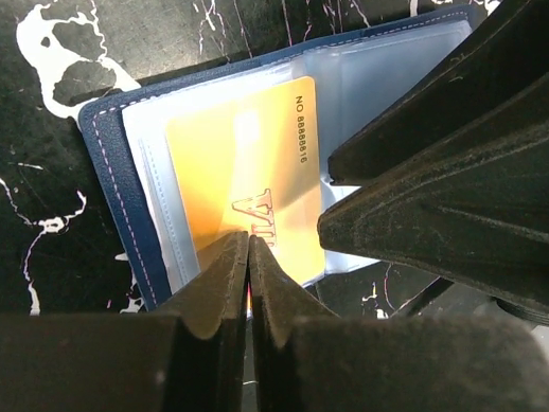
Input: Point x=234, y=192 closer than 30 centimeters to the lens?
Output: yes
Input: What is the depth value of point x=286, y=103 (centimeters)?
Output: 13.9 centimeters
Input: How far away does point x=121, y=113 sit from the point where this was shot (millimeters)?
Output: 116 millimeters
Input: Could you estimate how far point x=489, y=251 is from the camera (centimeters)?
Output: 12.0 centimeters
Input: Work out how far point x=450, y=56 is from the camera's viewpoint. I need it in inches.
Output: 5.1 inches
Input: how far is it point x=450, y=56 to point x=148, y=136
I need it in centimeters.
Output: 9.6 centimeters
